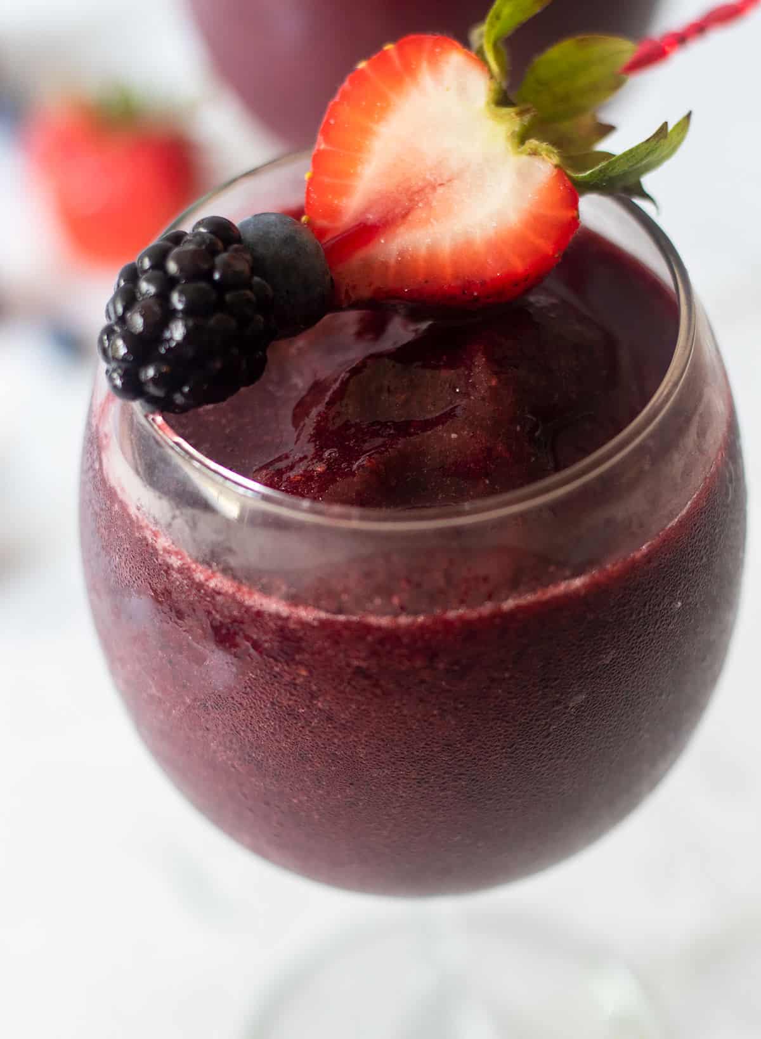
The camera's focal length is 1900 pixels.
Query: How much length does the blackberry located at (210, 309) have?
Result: 28 mm
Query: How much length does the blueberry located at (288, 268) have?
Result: 14 mm
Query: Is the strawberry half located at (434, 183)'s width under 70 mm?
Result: yes
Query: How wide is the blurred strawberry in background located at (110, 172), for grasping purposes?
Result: 33 mm
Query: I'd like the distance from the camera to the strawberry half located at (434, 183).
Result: 225 mm
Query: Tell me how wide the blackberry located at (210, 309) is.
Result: 19 mm
